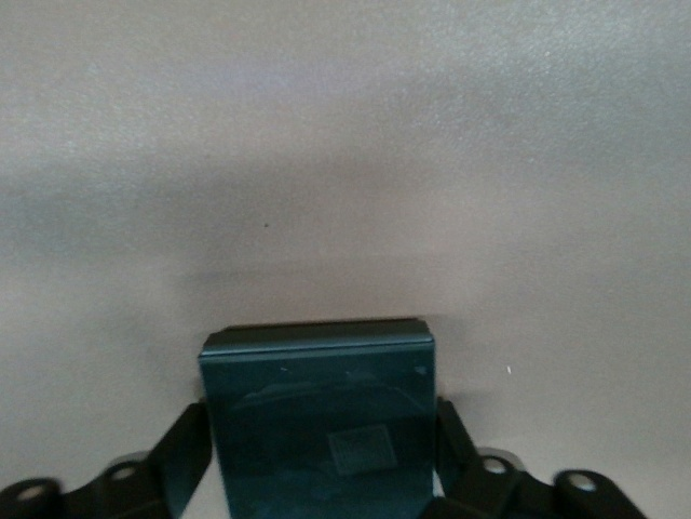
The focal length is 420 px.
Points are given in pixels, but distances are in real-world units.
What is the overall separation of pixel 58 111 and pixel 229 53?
0.055 meters

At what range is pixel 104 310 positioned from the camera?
142 mm

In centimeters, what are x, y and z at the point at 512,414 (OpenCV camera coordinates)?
(6.0, 5.6, 15.2)

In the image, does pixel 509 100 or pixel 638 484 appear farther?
pixel 638 484

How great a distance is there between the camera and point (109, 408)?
153 mm

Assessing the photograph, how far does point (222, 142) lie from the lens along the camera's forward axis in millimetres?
127

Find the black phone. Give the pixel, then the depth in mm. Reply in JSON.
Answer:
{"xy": [320, 417], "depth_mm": 131}

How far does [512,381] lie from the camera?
0.148 m

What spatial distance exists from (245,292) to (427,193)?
0.067 metres

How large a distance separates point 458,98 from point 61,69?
0.117 meters

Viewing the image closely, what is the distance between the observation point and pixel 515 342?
0.473 ft

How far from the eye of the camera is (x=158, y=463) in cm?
11.5

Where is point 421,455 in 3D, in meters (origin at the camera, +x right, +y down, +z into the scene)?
(0.024, 0.063, 0.135)

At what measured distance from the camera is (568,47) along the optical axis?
11.8 centimetres

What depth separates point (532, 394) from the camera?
0.150 metres

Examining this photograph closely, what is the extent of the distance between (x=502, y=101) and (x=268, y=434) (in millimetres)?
124

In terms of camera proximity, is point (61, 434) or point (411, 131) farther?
point (61, 434)
